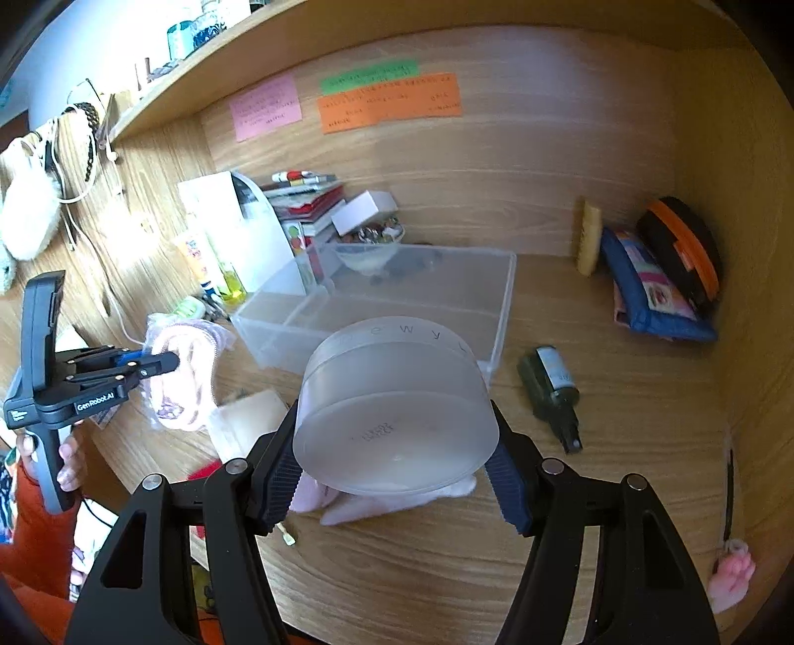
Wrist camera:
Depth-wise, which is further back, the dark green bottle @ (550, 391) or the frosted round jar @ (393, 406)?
dark green bottle
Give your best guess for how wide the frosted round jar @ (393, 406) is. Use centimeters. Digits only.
5.4
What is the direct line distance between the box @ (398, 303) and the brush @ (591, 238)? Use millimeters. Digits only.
268
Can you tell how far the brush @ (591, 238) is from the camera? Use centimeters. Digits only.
31.9
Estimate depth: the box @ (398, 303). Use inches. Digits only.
15.0
